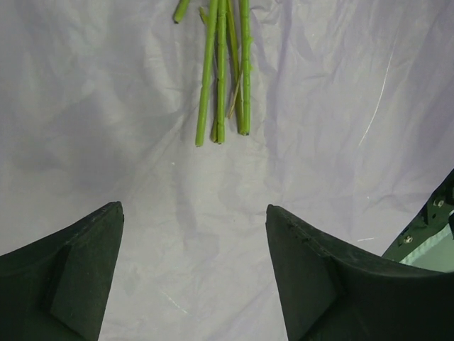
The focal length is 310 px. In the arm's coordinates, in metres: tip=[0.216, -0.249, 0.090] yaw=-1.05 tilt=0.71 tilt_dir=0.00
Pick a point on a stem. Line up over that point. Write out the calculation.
Stem: at (210, 42)
Going straight down, the gripper lands at: (151, 170)
Offset right in the image ≈ 0.039 m
Offset up in the image ≈ 0.085 m
Image right, in the arm's axes = (cos(yaw), sin(yaw)) = (cos(-1.05), sin(-1.05)) = (0.498, -0.867)
Image up, in the arm's axes = (-sin(yaw), cos(yaw)) = (0.867, 0.498)
Move = offset right * image right + offset up * image up = 0.039 * (0.498, -0.867) + 0.085 * (0.867, 0.498) = (0.093, 0.009) m
New position = tip + move = (0.216, -0.249) + (0.093, 0.009) = (0.309, -0.240) m
Length of the move = sqrt(0.093^2 + 0.009^2) = 0.093 m
Lined up already (within 0.02 m)? 0.093 >= 0.02, so no
